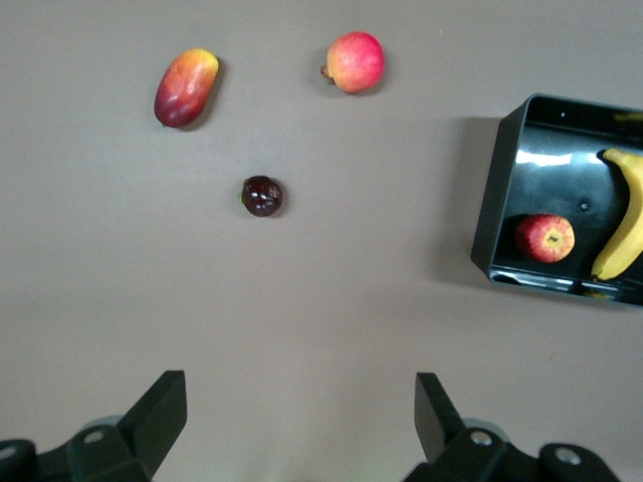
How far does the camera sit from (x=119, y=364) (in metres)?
0.657

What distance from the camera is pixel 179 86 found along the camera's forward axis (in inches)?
21.01

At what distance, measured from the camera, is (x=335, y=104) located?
0.581 meters

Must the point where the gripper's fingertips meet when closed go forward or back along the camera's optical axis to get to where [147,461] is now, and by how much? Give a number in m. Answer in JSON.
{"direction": "back", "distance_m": 0.042}

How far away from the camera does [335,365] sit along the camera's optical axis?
63.9cm

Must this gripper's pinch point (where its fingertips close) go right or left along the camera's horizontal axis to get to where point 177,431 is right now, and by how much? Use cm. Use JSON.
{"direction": "left", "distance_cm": 4.4}

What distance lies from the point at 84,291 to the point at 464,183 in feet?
2.085

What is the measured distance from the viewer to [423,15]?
557mm

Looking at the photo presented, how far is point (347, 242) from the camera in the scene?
608 millimetres

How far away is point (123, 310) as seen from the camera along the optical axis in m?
0.643

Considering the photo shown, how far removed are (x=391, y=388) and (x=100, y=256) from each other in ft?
1.712

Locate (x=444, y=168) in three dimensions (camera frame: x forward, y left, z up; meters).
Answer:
(0.586, -0.181, 0.116)

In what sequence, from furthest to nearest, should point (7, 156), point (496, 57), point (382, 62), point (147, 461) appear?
1. point (7, 156)
2. point (496, 57)
3. point (382, 62)
4. point (147, 461)

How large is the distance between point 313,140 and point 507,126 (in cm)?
27.4

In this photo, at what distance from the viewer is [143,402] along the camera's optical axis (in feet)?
0.406

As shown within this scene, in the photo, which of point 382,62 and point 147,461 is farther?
point 382,62

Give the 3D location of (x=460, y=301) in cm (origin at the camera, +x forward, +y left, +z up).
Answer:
(61.4, -21.4, -8.9)

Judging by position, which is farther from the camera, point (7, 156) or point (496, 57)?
point (7, 156)

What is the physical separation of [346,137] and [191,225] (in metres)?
0.279

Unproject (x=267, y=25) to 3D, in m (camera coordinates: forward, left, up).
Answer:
(0.569, 0.084, 0.324)

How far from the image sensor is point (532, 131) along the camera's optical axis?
57.1 cm

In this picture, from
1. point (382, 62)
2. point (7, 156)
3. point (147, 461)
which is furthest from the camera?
point (7, 156)

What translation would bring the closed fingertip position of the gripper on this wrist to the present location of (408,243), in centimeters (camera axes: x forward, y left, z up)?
(44.0, -14.0, 6.5)

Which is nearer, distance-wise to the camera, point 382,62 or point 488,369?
point 382,62

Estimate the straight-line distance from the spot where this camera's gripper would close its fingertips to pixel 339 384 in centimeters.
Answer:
50.9

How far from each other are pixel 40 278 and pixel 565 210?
84.5cm

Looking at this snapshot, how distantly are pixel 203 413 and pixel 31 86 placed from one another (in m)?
0.590
